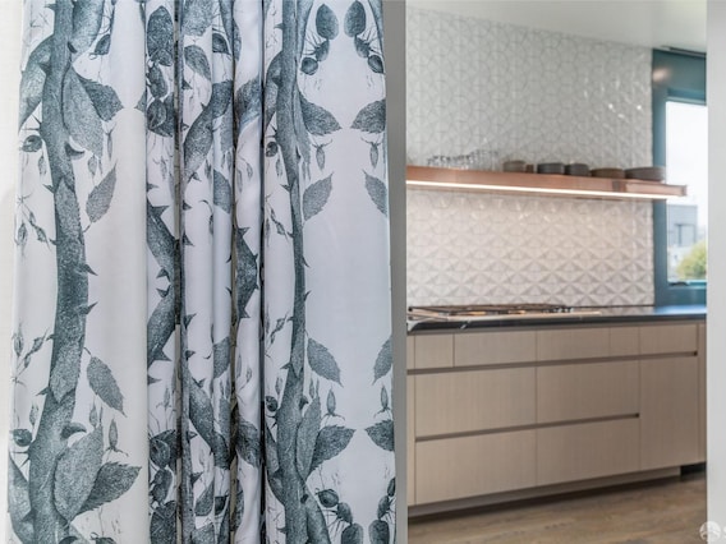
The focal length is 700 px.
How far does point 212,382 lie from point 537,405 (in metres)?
2.49

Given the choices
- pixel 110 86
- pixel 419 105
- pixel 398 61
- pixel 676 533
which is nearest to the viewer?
pixel 110 86

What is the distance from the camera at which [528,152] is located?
3.93 m

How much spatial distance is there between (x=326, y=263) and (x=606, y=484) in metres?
2.91

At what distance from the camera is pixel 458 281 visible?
12.1 ft

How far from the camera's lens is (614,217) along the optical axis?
4.13 m

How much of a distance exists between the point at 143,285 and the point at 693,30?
13.0ft

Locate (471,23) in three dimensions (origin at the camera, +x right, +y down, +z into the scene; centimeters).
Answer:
(59, -135, 377)

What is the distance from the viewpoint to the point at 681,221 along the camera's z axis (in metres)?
4.35

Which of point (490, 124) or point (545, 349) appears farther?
point (490, 124)

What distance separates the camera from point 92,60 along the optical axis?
0.96 m

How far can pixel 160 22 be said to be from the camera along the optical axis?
1000 millimetres

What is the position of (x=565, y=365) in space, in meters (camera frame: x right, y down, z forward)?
(0.97, 0.45, 3.30)

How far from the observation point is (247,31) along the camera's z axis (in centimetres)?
104

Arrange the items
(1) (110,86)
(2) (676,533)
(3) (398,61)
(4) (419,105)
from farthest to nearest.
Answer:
(4) (419,105), (2) (676,533), (3) (398,61), (1) (110,86)

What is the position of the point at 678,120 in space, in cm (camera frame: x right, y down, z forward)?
(200, -96, 439)

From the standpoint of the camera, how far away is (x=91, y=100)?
3.13 feet

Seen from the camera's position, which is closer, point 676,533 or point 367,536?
point 367,536

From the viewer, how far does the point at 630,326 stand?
3.45 metres

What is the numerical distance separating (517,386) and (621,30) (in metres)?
2.21

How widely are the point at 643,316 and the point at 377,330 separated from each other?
2.79 metres

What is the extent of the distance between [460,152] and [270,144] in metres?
2.84

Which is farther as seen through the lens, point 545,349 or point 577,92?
point 577,92
